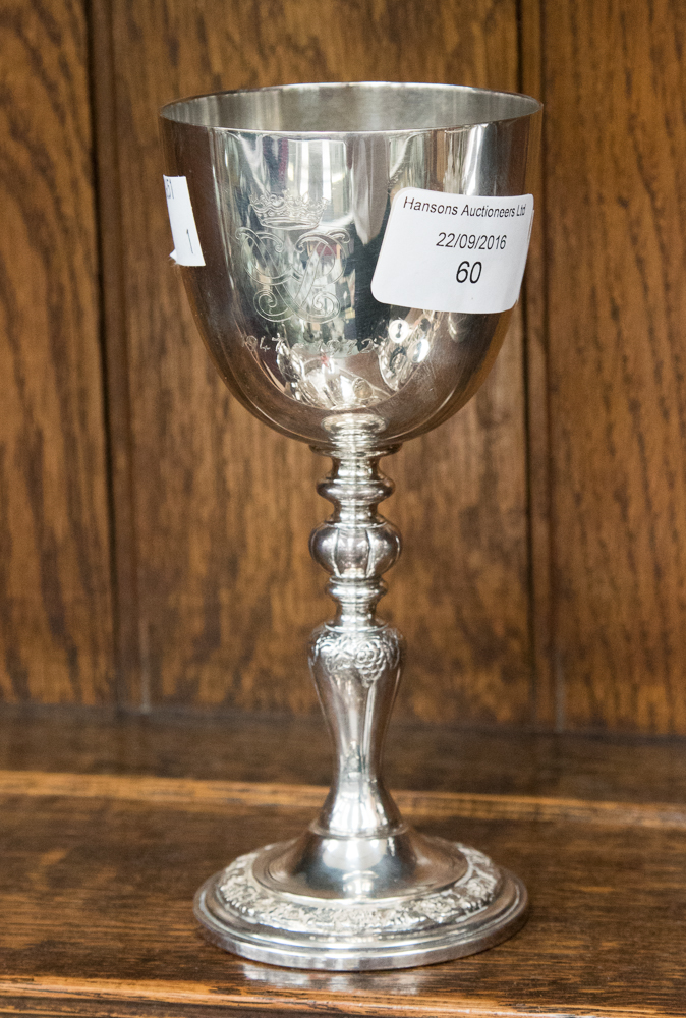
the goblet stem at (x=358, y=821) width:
6 centimetres
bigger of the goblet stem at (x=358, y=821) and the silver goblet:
the silver goblet
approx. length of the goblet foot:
6 centimetres
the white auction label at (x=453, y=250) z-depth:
36 centimetres
